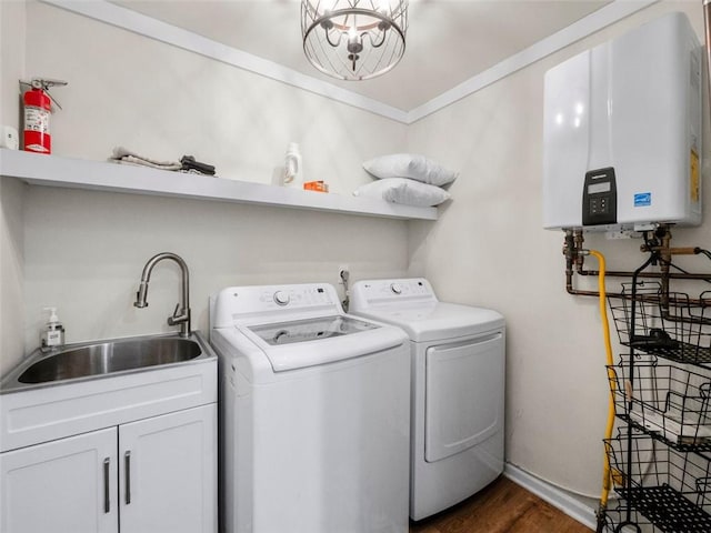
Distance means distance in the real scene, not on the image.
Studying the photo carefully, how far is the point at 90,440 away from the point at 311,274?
1.33 metres

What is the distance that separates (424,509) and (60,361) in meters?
1.75

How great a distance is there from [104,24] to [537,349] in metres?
2.74

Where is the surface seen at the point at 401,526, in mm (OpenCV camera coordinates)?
(206, 1166, 1440)

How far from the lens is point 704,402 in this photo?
1.23m

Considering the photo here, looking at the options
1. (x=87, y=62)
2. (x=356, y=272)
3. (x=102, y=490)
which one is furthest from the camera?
(x=356, y=272)

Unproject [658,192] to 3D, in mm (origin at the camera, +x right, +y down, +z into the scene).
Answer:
(1058, -258, 1125)

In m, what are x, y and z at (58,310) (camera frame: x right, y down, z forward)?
(-1.31, 0.19, 1.42)

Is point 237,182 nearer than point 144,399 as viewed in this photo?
No

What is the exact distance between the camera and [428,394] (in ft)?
5.00

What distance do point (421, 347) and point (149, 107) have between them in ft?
5.92

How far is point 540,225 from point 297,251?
144cm

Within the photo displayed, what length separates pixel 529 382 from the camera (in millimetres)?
1829

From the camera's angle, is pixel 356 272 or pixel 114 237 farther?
pixel 356 272

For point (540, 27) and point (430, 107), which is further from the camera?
point (430, 107)

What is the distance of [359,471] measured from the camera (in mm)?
1292

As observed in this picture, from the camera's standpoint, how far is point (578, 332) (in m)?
1.62

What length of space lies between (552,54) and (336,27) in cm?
122

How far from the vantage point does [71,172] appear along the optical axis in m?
1.25

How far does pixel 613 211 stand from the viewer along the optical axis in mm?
1226

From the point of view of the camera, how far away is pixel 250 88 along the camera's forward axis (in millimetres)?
1924

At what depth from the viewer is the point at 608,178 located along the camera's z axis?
1248 mm

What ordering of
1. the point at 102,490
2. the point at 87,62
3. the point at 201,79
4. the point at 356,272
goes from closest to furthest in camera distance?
the point at 102,490
the point at 87,62
the point at 201,79
the point at 356,272
